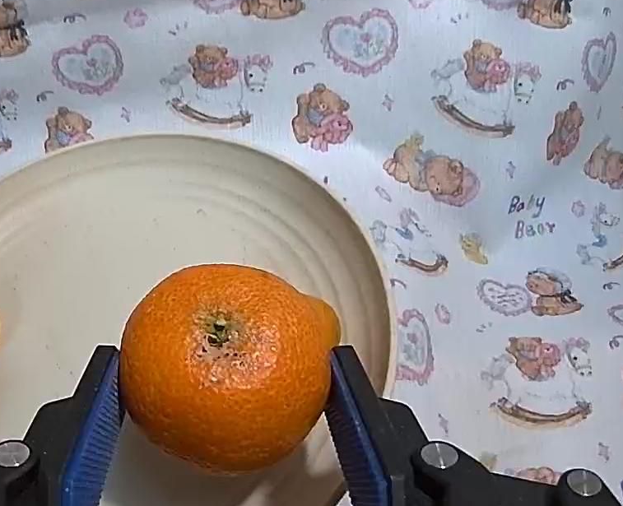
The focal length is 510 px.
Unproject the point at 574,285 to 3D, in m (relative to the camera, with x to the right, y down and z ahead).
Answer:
(0.135, 0.018, 0.232)

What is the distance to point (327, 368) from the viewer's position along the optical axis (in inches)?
4.41

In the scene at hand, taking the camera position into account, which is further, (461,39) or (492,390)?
(461,39)

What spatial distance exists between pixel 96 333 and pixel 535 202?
0.735 feet

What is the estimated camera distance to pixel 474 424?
0.17 m

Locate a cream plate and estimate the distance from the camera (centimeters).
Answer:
(77, 232), 20.3 centimeters

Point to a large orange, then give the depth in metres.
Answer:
[225,368], 0.098 metres

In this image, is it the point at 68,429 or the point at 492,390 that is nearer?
the point at 68,429

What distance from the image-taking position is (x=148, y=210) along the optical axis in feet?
0.69

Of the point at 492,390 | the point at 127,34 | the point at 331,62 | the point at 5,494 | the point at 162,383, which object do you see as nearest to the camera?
the point at 5,494

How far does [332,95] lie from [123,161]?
0.10m

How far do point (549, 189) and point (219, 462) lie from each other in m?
0.23

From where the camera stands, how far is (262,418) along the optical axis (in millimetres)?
99

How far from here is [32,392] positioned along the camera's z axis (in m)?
0.16

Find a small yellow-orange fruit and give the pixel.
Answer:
(328,318)

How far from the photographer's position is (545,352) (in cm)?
18.9

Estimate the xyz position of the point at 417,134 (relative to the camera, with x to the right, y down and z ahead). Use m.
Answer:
(0.054, -0.058, 0.243)

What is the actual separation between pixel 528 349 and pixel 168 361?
0.497 ft

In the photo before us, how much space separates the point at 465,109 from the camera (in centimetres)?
23.0

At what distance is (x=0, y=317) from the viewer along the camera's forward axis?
0.17 meters
